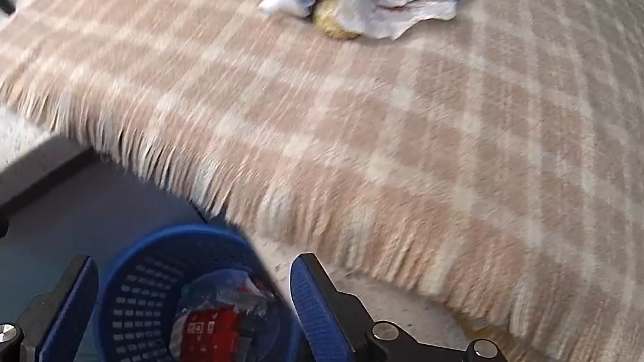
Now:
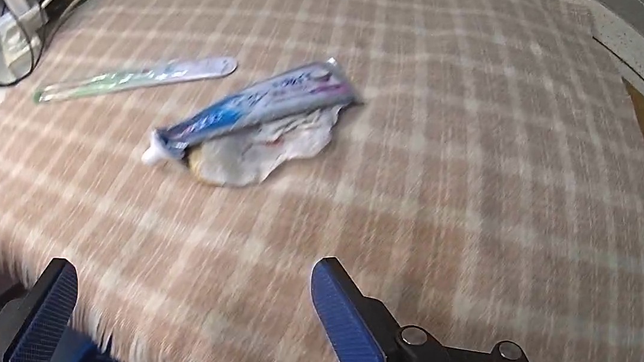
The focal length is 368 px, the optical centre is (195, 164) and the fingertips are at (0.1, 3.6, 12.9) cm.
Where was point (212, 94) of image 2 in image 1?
out of view
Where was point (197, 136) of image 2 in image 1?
out of view
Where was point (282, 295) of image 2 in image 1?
[441, 143]
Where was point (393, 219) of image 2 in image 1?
[523, 91]
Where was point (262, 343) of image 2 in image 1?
[437, 186]
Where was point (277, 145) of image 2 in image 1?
[403, 11]
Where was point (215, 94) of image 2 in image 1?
out of view
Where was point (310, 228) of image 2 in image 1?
[454, 85]
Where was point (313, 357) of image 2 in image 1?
[488, 205]
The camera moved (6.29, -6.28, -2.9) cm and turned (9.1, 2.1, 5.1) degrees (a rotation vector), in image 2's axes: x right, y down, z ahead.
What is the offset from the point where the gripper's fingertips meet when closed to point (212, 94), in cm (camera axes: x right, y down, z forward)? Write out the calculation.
In image 1: out of view, so can't triangulate
Depth ≈ 29.7 cm
Right of the camera = (x - centre x) × depth / focal length = (212 - 195) × 29.7 / 368 = 1.4 cm
Down from the camera = (y - centre y) × depth / focal length = (94 - 164) × 29.7 / 368 = -5.6 cm
From the fingertips = (right, down, depth) - fingertips = (1.4, -5.6, 29.7) - (0.1, 3.6, 12.9) = (1.3, -9.2, 16.8) cm
Is that point where the fingertips would close? no
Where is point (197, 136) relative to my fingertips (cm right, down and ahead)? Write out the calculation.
In image 1: out of view, so can't triangulate
Depth ≈ 23.5 cm
Right of the camera = (x - centre x) × depth / focal length = (197 - 195) × 23.5 / 368 = 0.1 cm
Down from the camera = (y - centre y) × depth / focal length = (136 - 164) × 23.5 / 368 = -1.8 cm
From the fingertips = (right, down, depth) - fingertips = (0.1, -1.8, 23.5) - (0.1, 3.6, 12.9) = (0.0, -5.4, 10.6) cm
Is that point where the fingertips would close? no
